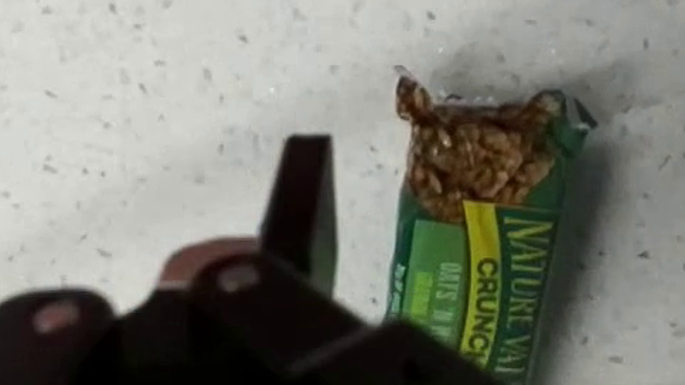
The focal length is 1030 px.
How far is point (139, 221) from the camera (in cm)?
28.6
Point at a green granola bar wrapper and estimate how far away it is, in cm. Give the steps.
Pixel: (494, 152)
Edges: (399, 204), (553, 243)
Span in pixels = sqrt((553 - 399)^2 + (243 - 204)^2) = 159 px
True span ≈ 3.9 cm
Distance from the camera = focal length * true span / span in pixels = 1030 * 3.9 / 159 = 25.3 cm
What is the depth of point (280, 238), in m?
0.13
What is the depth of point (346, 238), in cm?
28.3
